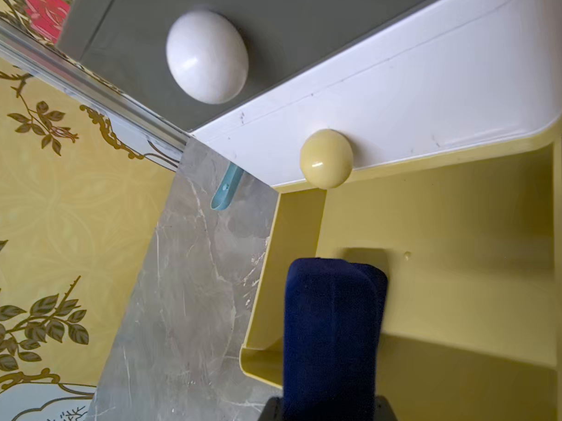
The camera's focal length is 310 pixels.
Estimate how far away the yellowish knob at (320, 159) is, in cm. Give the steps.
True size ~ 2.7 cm
Edge pixels: (300, 159), (352, 159)
Apparent size = 352 - 300 = 52 px
Distance = focal length * true size / apparent size = 310 * 2.7 / 52 = 16.1 cm
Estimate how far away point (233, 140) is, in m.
0.20
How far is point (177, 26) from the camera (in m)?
0.11
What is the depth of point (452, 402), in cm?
17.9
